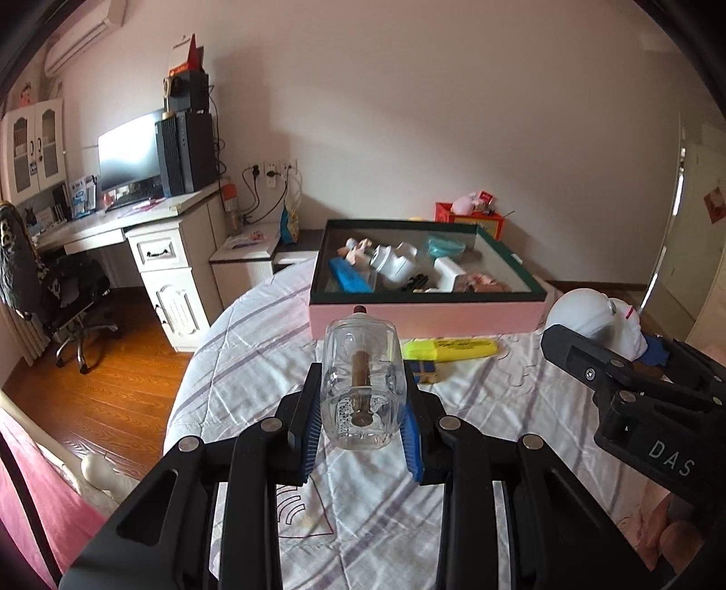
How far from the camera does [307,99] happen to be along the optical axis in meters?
1.062

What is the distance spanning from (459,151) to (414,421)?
4.894 ft

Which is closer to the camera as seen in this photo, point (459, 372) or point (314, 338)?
point (459, 372)

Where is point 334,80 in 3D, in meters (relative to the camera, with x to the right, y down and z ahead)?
(-0.106, -1.031, 1.016)

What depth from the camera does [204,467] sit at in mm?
59

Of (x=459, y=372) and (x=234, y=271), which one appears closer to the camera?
(x=459, y=372)

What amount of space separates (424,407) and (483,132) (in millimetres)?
1554

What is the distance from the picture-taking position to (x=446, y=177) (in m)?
1.306

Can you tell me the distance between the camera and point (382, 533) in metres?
0.133

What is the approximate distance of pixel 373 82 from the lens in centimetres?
103.3

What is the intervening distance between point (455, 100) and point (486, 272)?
1194 mm

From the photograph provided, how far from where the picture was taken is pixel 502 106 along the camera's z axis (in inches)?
42.57

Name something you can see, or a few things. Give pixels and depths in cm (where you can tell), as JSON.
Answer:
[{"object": "blue packet", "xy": [426, 368], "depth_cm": 24.7}, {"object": "clear glass corked bottle", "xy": [360, 386]}, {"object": "yellow highlighter", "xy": [448, 348], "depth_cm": 26.7}]

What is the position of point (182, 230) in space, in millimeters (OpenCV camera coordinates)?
(-640, -252, 857)

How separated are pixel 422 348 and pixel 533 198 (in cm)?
161.6

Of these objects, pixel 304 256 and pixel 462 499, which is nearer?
pixel 462 499

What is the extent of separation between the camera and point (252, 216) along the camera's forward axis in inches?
52.50

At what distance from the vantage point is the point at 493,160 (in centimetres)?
124.9
